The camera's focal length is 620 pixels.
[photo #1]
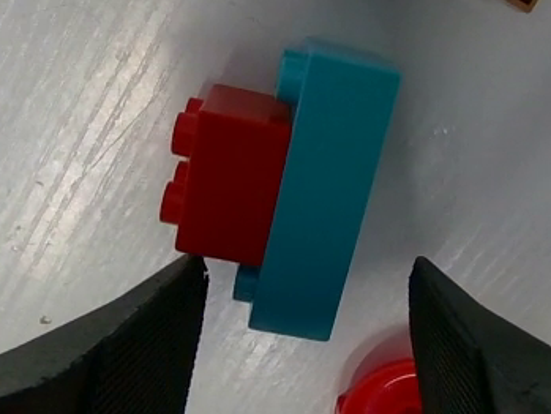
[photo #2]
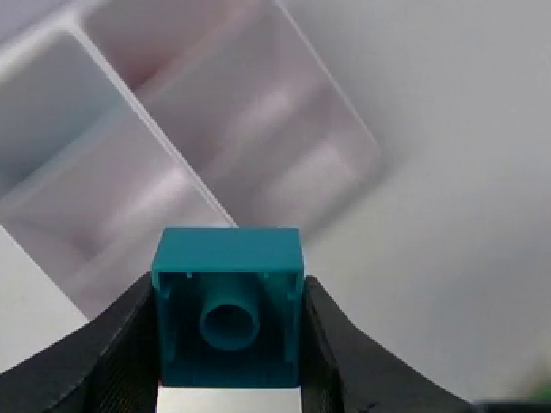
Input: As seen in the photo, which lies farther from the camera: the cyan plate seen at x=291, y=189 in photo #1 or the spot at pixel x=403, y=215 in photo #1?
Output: The spot at pixel x=403, y=215 in photo #1
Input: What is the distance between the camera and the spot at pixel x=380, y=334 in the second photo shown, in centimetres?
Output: 41.0 cm
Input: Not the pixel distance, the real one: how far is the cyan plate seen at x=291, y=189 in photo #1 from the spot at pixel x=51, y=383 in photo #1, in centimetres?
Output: 6.3 cm
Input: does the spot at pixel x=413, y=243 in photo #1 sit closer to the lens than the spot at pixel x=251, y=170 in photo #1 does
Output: Nope
